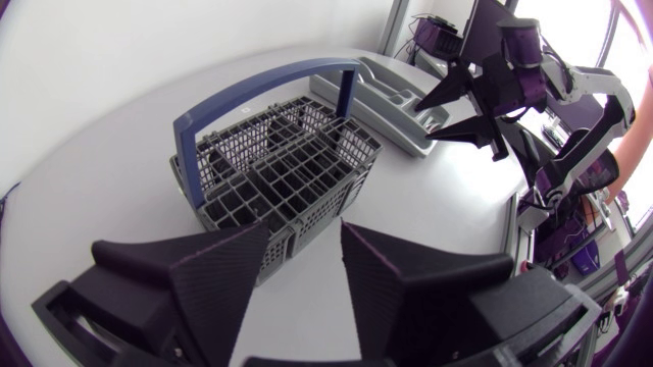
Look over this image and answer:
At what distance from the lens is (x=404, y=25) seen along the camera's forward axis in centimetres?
124.1

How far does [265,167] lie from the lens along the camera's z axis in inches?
8.98

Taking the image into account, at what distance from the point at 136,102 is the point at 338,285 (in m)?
0.628

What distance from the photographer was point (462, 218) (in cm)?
38.1

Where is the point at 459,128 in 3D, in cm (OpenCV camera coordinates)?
(17.6, -4.6, 24.4)

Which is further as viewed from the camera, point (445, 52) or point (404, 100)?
point (445, 52)

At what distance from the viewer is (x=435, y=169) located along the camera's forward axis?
0.463 meters

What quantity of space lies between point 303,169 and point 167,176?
0.259m

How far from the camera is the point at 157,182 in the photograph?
12.76 inches

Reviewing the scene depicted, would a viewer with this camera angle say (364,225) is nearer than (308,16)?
Yes

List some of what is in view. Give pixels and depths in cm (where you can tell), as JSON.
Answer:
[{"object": "organizer", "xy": [393, 102]}, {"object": "basket", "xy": [275, 162], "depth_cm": 23.5}]

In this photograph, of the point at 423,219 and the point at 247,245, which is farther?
the point at 423,219

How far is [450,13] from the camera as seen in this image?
5.066ft

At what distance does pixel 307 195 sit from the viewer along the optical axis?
22.7cm

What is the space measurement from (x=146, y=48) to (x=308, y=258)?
620mm

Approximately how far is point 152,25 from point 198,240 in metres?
0.626

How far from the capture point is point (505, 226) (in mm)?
377

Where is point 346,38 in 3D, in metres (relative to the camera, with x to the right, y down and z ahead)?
(0.151, -0.659, 1.054)
